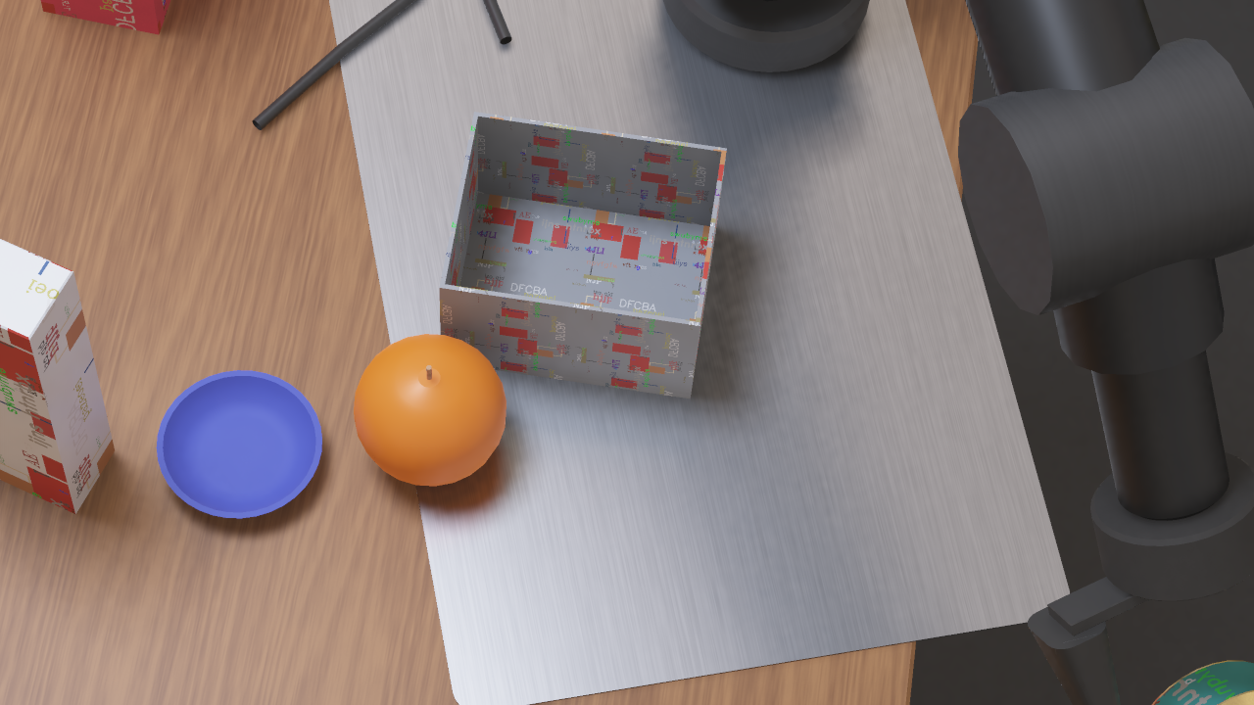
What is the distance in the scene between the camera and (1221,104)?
118.5 centimetres

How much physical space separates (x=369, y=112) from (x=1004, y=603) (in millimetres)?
408

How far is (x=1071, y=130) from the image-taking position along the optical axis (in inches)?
46.32

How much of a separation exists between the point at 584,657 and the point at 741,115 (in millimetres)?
309

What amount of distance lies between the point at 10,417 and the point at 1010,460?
1.560 ft

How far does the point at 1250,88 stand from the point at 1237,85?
4.113ft

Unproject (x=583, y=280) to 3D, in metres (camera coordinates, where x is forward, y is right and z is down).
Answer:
(1.574, -0.022, -0.036)

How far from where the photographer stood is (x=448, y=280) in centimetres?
150.2

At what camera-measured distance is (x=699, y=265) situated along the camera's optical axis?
62.24 inches

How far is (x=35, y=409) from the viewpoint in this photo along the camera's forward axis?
1417 millimetres

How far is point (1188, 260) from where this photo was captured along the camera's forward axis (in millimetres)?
1207

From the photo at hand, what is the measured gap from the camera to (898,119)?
1629 millimetres

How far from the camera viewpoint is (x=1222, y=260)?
7.686ft

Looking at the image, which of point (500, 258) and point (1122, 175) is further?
point (500, 258)

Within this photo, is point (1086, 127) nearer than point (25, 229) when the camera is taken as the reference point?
Yes

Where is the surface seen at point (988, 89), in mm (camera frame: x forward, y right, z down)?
(2404, 272, -198)

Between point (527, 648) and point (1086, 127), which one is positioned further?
point (527, 648)
